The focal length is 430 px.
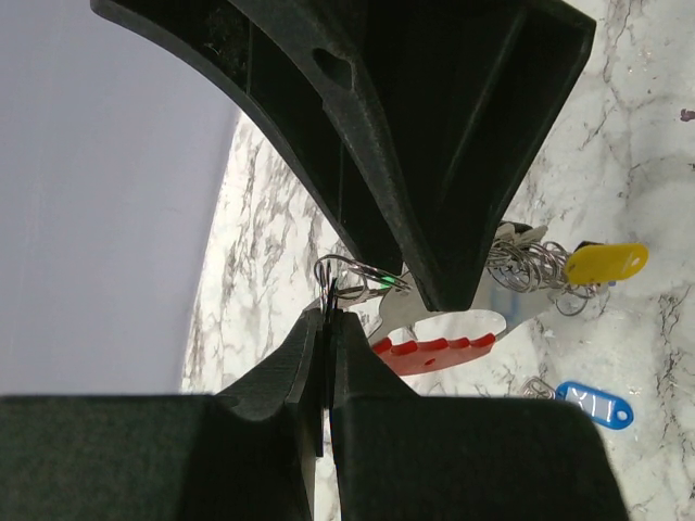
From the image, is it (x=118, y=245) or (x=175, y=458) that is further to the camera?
(x=118, y=245)

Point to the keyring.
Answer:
(353, 274)

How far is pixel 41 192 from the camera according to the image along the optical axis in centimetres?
52.3

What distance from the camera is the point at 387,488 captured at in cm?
3.0

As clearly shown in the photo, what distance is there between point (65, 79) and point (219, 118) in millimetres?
204

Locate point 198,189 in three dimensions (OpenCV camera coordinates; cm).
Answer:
(-23.9, -12.0, 66.4)

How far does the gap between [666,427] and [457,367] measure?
5.88 inches

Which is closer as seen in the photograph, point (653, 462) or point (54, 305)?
point (653, 462)

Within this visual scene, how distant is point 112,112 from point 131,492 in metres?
0.636

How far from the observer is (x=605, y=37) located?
0.310 m

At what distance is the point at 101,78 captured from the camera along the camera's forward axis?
0.530 meters

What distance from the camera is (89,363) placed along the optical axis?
2.050 feet

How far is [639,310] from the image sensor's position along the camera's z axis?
0.933 feet

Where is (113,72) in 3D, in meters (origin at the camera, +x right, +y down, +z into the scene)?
(-0.304, -0.247, 0.537)

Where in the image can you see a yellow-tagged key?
[605, 262]

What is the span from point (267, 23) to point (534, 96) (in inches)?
2.67

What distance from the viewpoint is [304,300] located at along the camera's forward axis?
51.7 centimetres

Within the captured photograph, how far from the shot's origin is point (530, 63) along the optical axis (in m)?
0.106

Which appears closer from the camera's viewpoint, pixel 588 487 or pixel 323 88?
pixel 588 487
